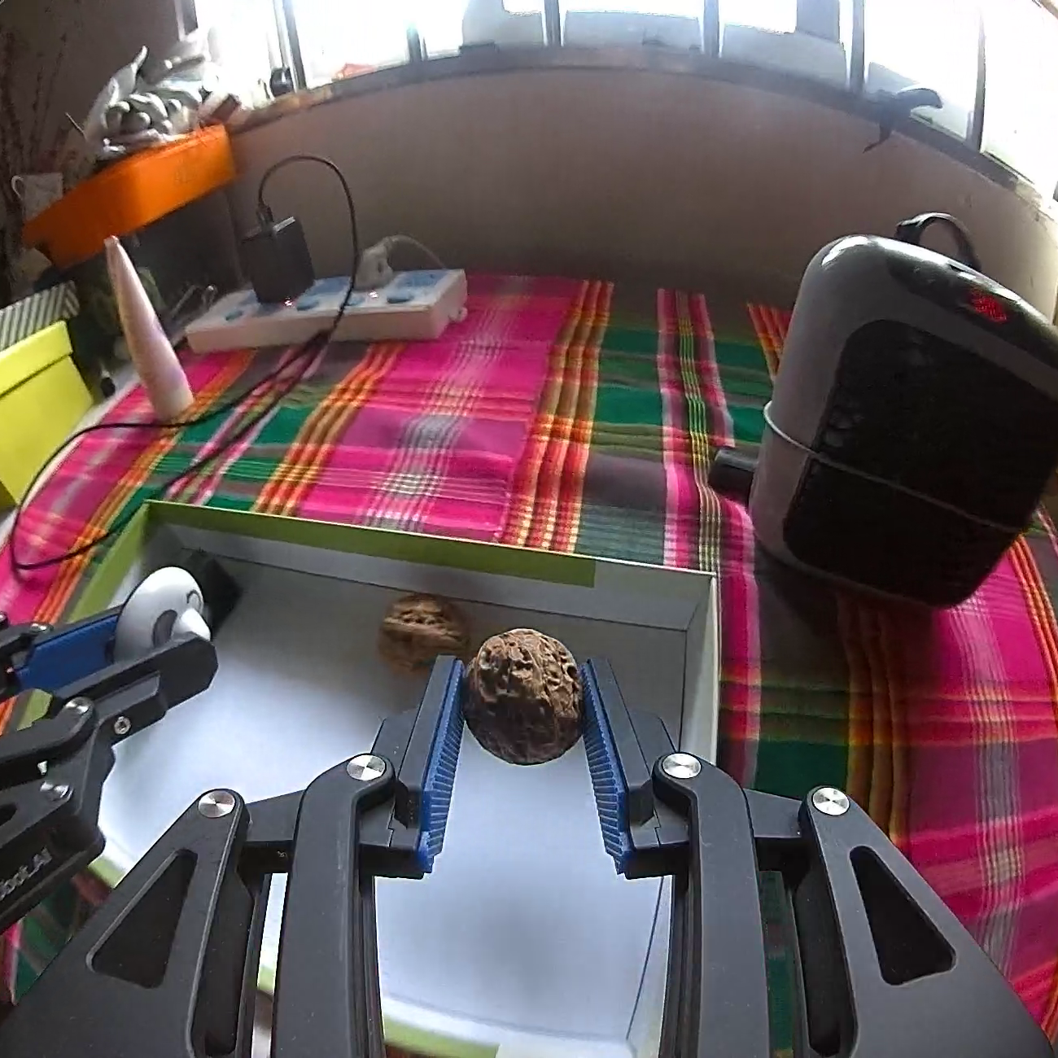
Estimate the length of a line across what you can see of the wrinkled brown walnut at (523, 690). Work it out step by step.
Physical size ≈ 3.1 cm
Edges: (523, 627), (523, 765)
Size in pixels = 765 - 627 = 138 px
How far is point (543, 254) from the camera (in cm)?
42.3
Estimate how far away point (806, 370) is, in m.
0.128
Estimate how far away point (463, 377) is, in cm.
28.4
